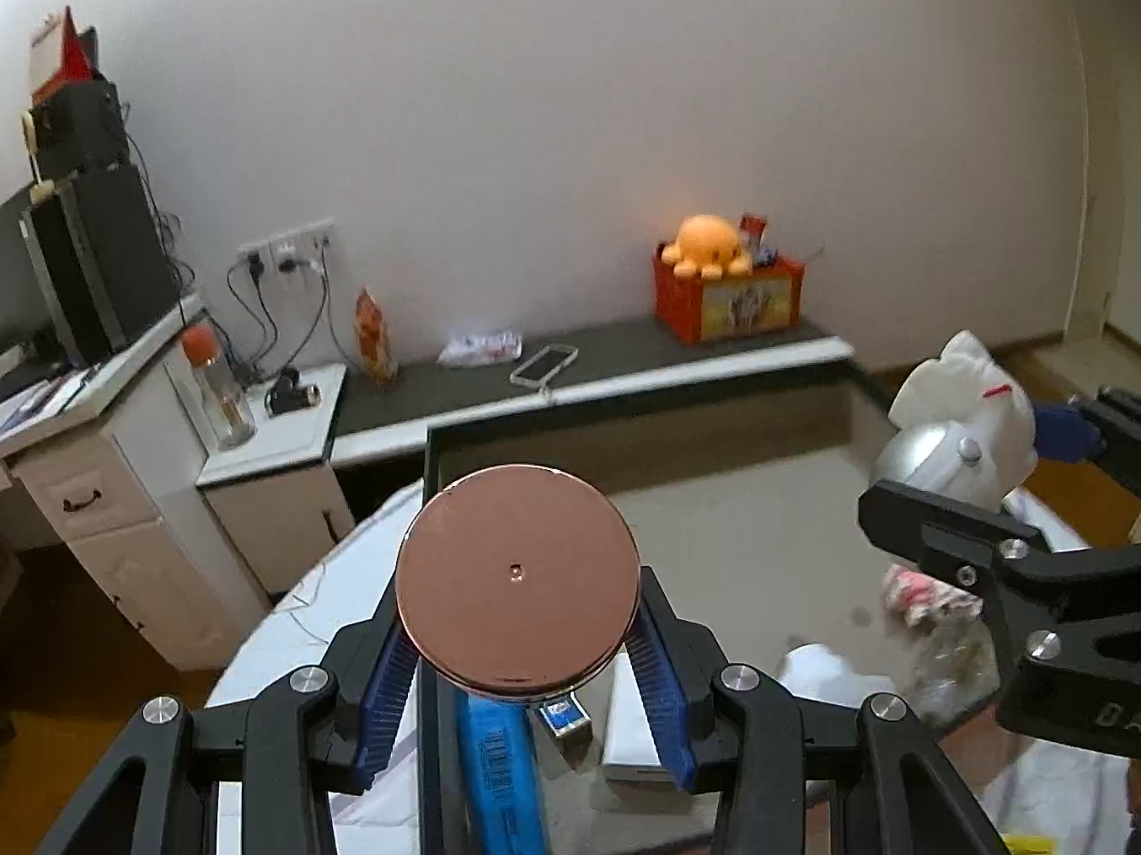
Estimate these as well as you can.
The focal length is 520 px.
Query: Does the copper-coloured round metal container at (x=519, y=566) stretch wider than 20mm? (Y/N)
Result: Y
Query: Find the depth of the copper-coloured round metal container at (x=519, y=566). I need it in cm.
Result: 9.2cm
